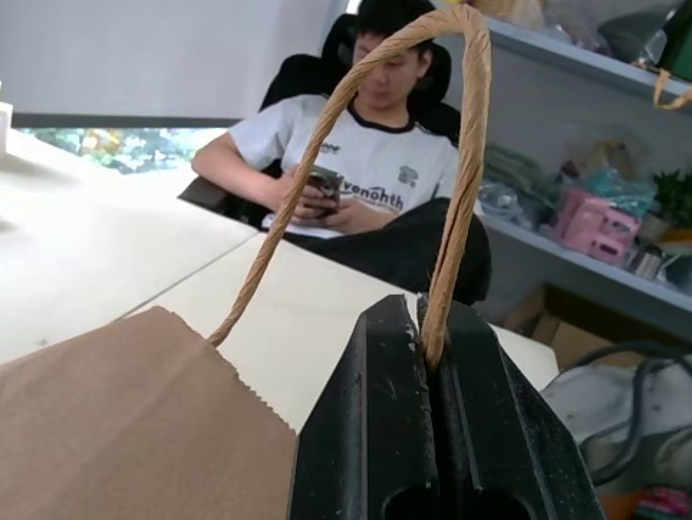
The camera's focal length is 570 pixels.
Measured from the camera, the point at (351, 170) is 1.119 meters away.
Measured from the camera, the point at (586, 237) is 1.371 meters away.
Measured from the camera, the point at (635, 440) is 0.287 meters away.
